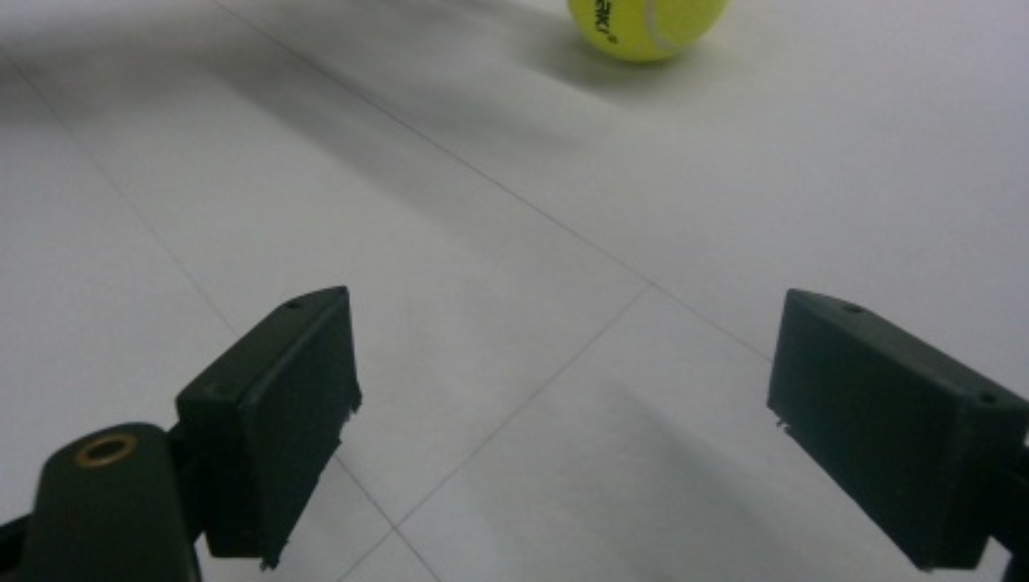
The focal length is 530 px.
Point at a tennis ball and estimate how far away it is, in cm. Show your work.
Pixel: (641, 30)
Edges: (581, 31), (707, 31)
Size in the image = 707 - 581 = 126 px
True size ≈ 4.8 cm
Distance = focal length · true size / size in the image = 530 · 4.8 / 126 = 20.2 cm
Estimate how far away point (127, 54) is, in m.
0.24
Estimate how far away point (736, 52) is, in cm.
22.8
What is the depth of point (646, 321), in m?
0.14
